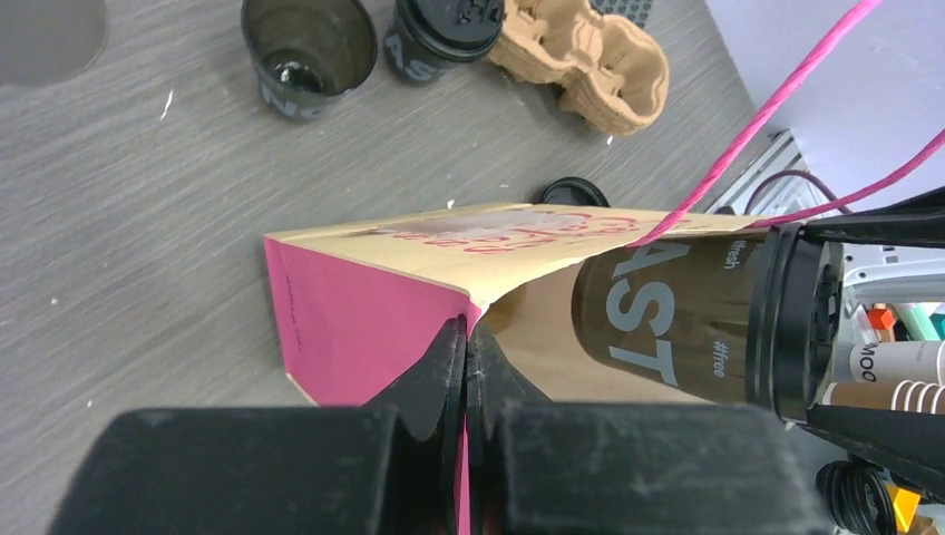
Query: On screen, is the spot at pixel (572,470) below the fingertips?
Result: yes
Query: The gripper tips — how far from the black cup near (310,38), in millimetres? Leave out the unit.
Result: 332
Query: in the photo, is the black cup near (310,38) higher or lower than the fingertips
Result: higher
